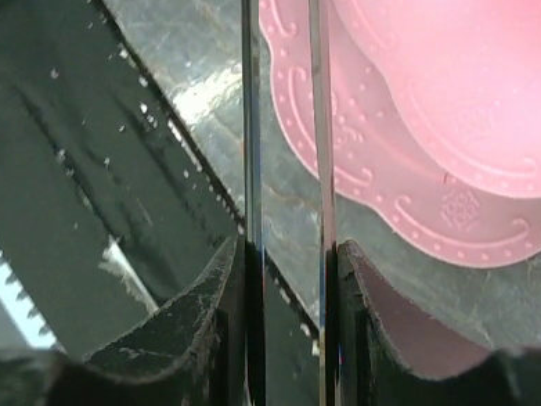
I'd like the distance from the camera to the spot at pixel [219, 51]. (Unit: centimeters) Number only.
29.5

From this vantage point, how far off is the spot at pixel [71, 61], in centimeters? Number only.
29.6

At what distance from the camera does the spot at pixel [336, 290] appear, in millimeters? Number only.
125

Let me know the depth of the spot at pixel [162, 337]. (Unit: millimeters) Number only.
86

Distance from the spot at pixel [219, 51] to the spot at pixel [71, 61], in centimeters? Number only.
8.0

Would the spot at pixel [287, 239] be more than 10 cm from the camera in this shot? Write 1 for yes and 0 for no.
1

